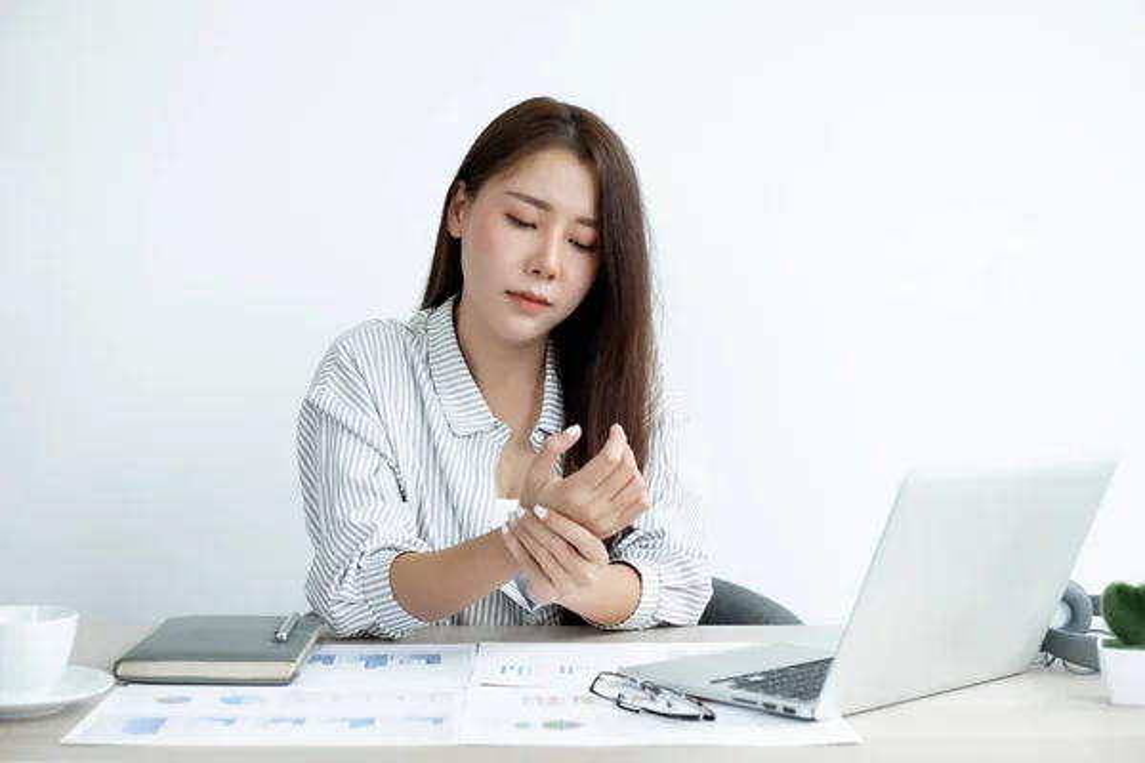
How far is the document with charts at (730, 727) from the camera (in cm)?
114.2
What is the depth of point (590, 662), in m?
1.44
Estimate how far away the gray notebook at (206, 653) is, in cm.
130.7
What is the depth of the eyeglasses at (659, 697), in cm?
122.8
